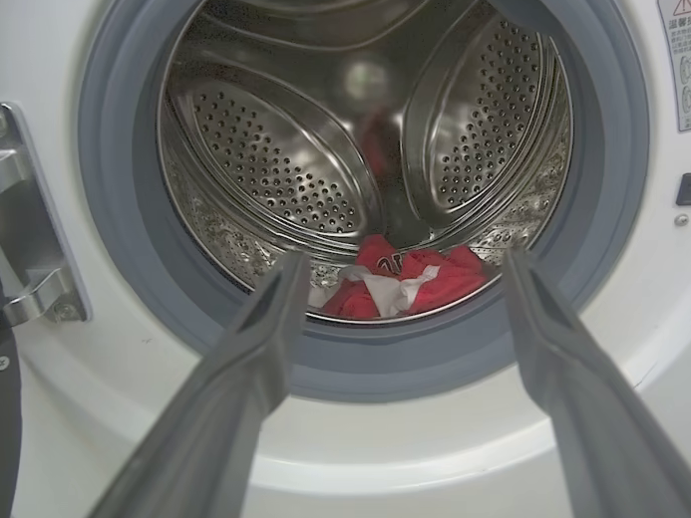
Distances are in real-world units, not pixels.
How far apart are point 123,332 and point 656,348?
38.3cm

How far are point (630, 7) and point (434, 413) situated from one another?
12.41 inches

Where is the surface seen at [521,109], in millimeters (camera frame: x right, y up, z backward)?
(246, 211, -656)

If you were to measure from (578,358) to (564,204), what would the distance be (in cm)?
31.3

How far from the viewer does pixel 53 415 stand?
1.220 feet

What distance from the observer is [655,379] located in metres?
0.343

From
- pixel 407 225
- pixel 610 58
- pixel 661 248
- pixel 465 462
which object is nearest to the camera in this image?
pixel 610 58

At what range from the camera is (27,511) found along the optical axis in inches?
16.95

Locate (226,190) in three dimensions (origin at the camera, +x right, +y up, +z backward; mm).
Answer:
(-169, 98, -731)

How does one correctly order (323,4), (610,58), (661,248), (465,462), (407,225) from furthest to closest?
(407,225) → (323,4) → (465,462) → (661,248) → (610,58)

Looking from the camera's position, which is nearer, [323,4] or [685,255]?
[685,255]

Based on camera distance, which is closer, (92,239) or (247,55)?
(92,239)

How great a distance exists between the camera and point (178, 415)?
0.076 m

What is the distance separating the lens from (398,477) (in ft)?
1.353

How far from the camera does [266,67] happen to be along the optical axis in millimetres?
632

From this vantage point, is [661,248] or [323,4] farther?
[323,4]

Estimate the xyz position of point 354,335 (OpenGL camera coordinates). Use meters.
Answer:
(0.008, -0.067, -0.435)

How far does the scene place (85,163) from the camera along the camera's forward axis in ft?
0.975

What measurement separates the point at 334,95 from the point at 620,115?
44.2 cm

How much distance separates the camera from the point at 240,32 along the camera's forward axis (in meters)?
0.610

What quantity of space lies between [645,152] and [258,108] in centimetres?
51.8

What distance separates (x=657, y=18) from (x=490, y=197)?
0.474m

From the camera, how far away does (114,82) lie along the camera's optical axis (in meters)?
0.273
